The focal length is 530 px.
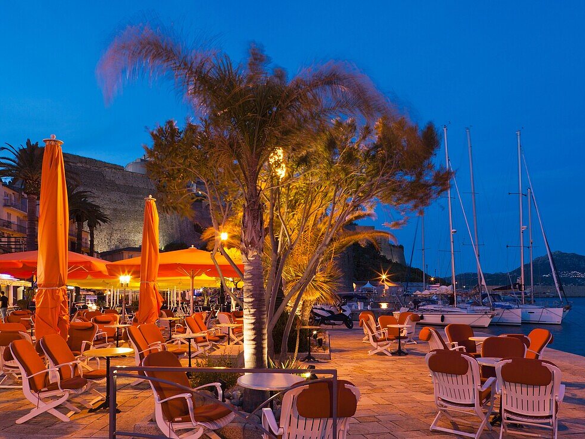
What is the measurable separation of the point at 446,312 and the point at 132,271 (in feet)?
68.7

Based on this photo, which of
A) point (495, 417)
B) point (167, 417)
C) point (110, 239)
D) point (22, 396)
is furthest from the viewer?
point (110, 239)

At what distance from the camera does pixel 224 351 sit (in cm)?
956

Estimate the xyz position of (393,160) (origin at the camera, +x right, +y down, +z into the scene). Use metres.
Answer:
(1.47, -0.85, 7.73)

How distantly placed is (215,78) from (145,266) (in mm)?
5340

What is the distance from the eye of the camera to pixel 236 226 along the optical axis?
12579mm

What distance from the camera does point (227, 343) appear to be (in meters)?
13.0

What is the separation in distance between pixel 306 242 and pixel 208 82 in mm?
6906

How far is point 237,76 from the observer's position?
6294mm

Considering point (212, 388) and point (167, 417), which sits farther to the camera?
point (212, 388)

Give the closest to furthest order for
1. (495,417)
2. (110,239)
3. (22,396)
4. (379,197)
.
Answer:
1. (495,417)
2. (22,396)
3. (379,197)
4. (110,239)

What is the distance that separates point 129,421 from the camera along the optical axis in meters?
5.76

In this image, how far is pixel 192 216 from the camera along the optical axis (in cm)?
846

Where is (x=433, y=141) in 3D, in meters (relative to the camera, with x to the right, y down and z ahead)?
(2.04, -1.13, 7.70)

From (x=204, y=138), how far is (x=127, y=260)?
24.9 feet

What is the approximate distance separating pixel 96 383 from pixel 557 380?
5.04 metres

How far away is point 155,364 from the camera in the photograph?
487 centimetres

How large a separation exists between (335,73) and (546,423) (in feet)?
15.3

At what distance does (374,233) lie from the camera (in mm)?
16232

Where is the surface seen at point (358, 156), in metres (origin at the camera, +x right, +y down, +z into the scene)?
(0.99, -0.95, 7.97)

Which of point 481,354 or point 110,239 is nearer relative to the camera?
point 481,354

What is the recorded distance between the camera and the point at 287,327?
734 centimetres

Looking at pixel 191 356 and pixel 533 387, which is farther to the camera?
pixel 191 356
